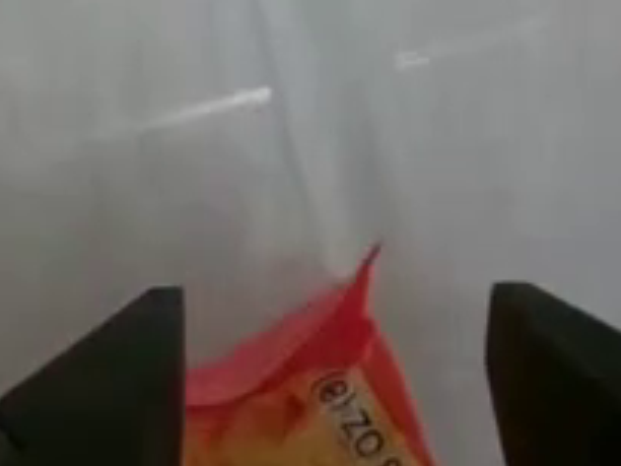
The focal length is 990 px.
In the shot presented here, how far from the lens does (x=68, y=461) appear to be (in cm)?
6.6

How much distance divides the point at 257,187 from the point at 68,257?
0.03 metres

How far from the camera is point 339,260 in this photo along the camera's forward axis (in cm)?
13.3

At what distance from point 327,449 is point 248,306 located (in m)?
0.03

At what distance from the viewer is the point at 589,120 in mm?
140

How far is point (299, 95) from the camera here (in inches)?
5.22

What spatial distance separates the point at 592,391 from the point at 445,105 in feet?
0.20

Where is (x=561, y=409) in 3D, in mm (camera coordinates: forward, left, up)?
(90, -22, -15)

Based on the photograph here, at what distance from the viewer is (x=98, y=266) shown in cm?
12.7

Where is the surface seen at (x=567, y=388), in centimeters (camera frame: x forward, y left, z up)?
(8.8, -2.2, -1.3)

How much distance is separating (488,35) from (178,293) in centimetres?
6.2

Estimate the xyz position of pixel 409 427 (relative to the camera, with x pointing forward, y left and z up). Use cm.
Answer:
(11.4, -1.1, -2.2)

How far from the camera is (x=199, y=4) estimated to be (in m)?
0.13

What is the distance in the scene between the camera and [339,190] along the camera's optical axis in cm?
13.4

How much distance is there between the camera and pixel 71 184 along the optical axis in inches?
4.99

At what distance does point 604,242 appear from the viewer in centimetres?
14.1

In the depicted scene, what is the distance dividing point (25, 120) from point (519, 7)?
7.0 centimetres
